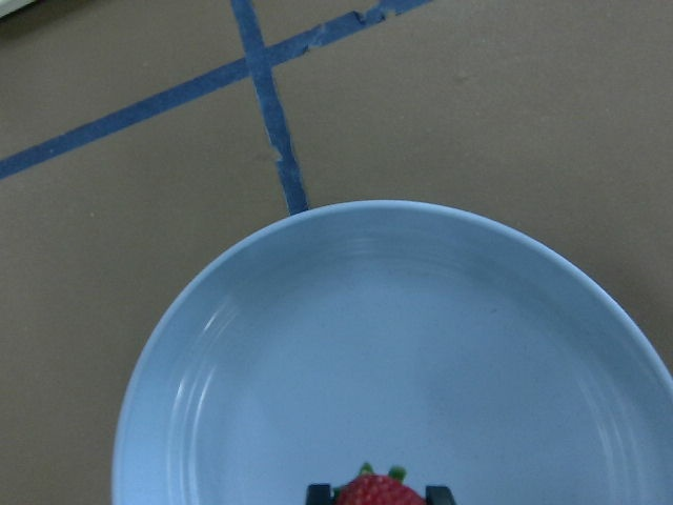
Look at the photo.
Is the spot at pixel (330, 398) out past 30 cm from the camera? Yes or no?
no
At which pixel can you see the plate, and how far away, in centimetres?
(369, 347), 18.9 cm
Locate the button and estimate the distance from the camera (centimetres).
There isn't a button in this view.
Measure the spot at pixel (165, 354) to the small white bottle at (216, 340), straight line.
I don't see a small white bottle.
